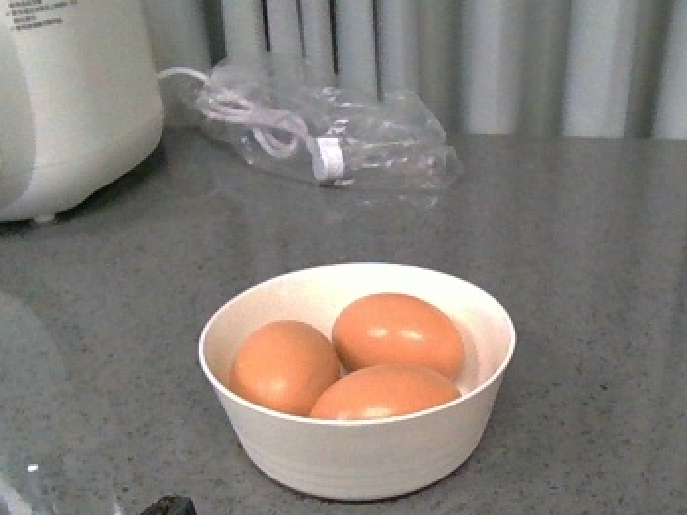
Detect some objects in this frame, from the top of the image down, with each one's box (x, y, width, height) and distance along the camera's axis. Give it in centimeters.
1. clear plastic bag: [164, 55, 298, 136], 61.6 cm
2. white bowl: [199, 262, 316, 239], 26.2 cm
3. brown egg: [332, 292, 134, 87], 31.6 cm
4. brown egg: [227, 320, 115, 96], 28.6 cm
5. brown egg: [310, 363, 150, 57], 26.8 cm

